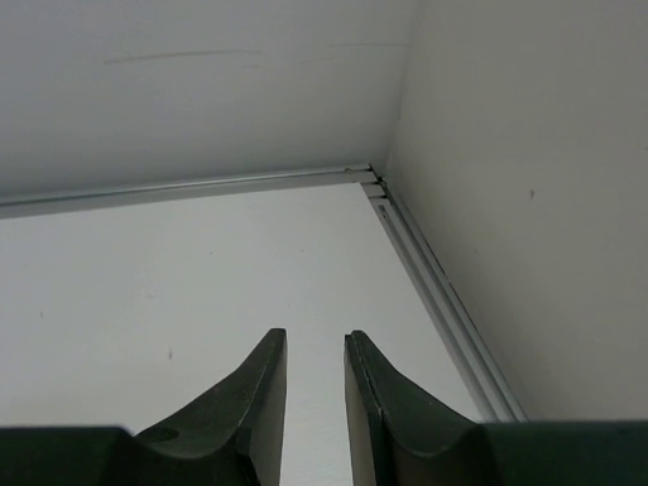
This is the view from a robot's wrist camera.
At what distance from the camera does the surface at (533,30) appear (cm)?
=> 45.0
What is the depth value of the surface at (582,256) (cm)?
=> 42.9
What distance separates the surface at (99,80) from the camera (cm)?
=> 56.4
